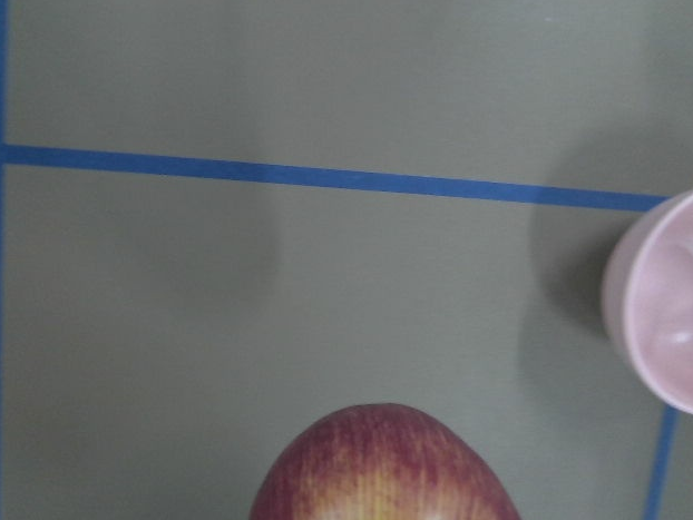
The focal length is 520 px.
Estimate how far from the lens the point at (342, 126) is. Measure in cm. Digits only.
28.2
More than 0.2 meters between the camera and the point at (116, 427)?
Yep
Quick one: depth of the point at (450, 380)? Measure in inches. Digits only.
12.0
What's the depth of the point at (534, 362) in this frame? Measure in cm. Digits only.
30.9
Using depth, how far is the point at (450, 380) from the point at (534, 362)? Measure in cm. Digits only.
5.2
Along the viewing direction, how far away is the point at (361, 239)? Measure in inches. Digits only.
11.4
